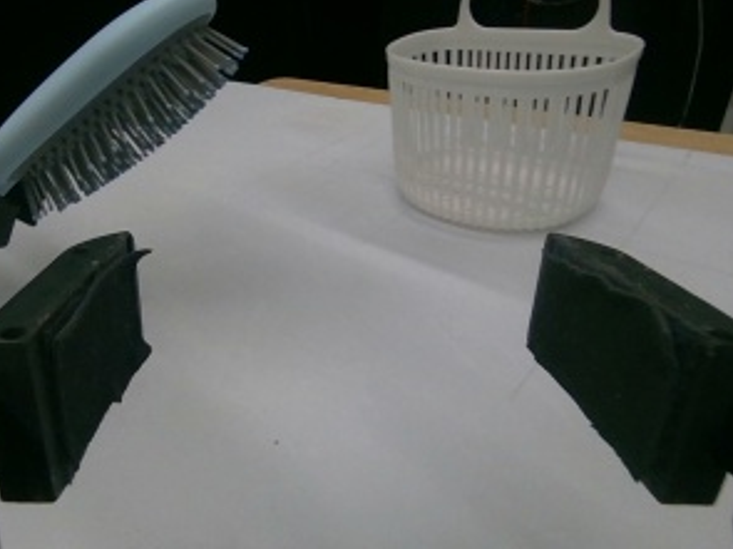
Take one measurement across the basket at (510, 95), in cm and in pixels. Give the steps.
Actual span ≈ 12.3 cm
Edge pixels: (391, 91), (627, 91)
Span in the image = 627 − 391 = 236 px
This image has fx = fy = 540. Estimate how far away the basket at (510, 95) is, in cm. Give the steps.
Depth = focal length × actual span ÷ span in the image = 540 × 12.3 ÷ 236 = 28.1 cm
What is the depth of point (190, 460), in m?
0.203
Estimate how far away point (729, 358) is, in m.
0.064
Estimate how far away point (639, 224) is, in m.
0.304
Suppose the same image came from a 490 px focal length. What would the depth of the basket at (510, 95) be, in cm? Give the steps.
Depth = focal length × actual span ÷ span in the image = 490 × 12.3 ÷ 236 = 25.5 cm
